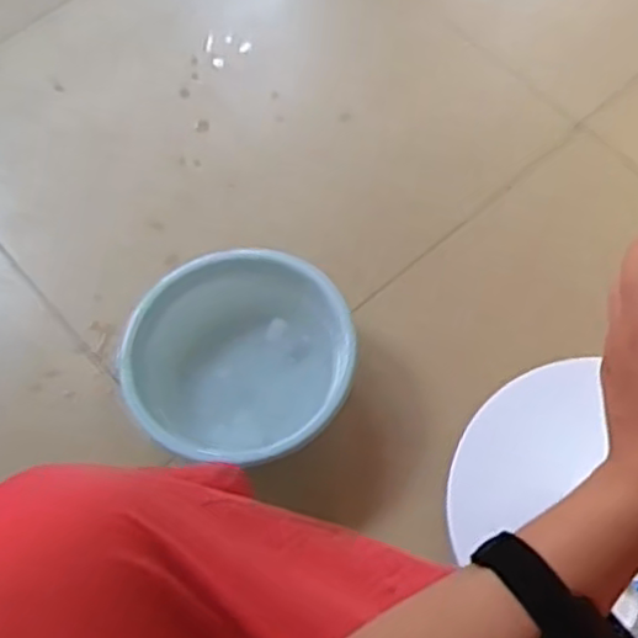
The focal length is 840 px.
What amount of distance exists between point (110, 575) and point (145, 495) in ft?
0.140

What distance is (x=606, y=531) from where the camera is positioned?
0.360 metres

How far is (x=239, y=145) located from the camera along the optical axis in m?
1.045

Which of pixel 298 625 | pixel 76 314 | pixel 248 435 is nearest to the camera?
pixel 298 625

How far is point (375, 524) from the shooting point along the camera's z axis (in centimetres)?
84.2

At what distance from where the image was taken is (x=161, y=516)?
1.275ft

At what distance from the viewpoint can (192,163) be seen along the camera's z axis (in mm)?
1031

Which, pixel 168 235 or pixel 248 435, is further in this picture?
pixel 168 235

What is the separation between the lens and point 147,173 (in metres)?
1.015

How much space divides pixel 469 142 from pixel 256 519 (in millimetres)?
653

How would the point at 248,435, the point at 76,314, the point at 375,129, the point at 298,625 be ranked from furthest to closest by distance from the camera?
the point at 375,129 → the point at 76,314 → the point at 248,435 → the point at 298,625

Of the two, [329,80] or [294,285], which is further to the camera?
[329,80]

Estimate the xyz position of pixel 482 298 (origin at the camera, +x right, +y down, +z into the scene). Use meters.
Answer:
(0.174, -0.021, 0.877)

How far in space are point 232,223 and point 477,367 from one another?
0.344m

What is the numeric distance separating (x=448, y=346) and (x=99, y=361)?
0.372 m

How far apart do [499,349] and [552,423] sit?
12.0 cm

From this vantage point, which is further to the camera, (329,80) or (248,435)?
(329,80)

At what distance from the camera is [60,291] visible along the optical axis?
0.952 m

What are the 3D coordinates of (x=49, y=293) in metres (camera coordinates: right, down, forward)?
(-0.288, -0.026, 0.952)

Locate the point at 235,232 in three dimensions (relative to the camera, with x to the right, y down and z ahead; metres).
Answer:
(-0.095, -0.101, 1.005)

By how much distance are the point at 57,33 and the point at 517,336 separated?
0.691 meters

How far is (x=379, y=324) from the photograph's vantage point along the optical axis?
858 mm

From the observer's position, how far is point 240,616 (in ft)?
1.274
